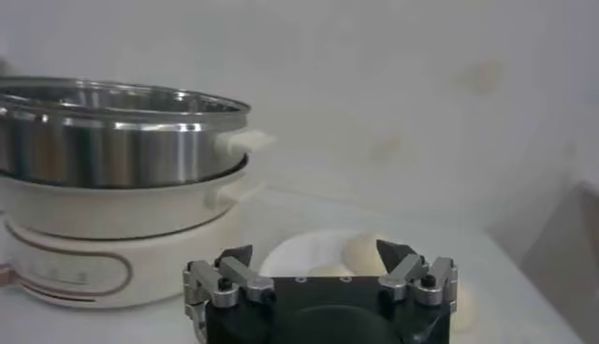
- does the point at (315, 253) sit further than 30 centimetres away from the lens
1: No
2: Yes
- 2
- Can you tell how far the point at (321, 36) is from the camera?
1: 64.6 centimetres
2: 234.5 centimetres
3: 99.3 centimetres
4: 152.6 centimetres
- 1
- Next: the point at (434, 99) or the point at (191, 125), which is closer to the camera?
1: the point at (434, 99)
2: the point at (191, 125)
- 2
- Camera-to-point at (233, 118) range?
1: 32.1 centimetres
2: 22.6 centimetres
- 1
